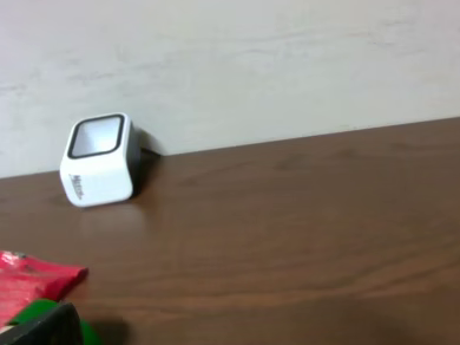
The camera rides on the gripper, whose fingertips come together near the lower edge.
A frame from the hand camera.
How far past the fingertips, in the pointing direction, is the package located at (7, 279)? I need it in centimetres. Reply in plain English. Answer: Approx. 20.5cm.
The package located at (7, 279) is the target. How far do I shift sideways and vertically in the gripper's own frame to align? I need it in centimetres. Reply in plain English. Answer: It's 23.7cm left and 13.7cm down in the gripper's frame.
